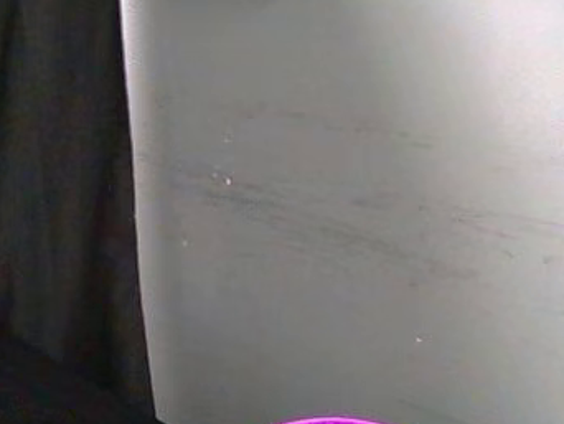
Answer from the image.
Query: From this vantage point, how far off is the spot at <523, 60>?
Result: 26.1 inches
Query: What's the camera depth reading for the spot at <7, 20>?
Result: 35.3 inches
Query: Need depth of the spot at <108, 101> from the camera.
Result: 36.7 inches
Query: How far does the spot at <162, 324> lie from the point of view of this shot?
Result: 42.5 inches
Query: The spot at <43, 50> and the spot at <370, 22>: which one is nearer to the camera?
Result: the spot at <370, 22>
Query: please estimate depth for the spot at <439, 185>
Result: 29.0 inches
